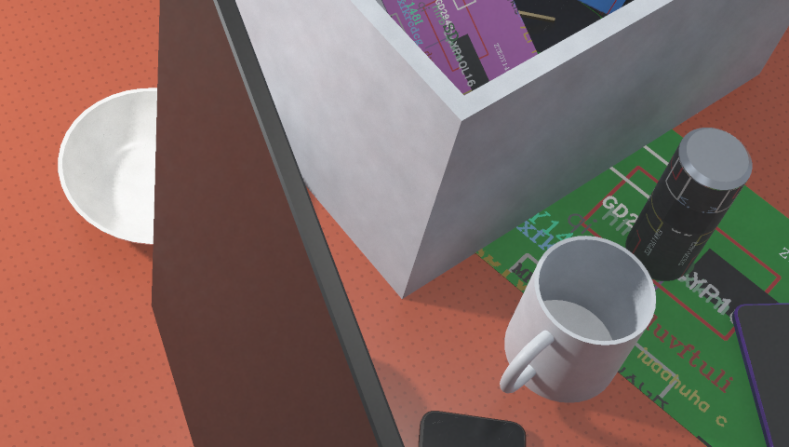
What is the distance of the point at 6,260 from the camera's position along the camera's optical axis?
98.8cm

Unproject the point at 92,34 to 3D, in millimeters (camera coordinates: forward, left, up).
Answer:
(1107, 240, 150)

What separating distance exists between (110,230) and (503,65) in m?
0.314

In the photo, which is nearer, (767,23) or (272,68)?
(272,68)

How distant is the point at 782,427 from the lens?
3.298 ft

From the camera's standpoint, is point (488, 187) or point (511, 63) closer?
point (488, 187)

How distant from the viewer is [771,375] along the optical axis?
1.027 m

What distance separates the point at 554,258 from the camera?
97.4cm

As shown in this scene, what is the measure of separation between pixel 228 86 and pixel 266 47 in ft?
1.591

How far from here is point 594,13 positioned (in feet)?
3.740

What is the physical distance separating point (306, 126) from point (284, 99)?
28 millimetres

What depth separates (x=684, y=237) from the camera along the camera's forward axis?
100.9cm

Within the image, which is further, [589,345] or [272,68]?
[272,68]

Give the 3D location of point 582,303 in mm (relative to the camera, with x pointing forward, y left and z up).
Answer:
(1034, -140, -59)

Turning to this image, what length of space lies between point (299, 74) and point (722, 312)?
369 mm

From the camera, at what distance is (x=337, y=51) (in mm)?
922

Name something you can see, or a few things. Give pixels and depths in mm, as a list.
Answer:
- mug (587, 306): 1035 mm

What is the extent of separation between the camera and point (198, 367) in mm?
730
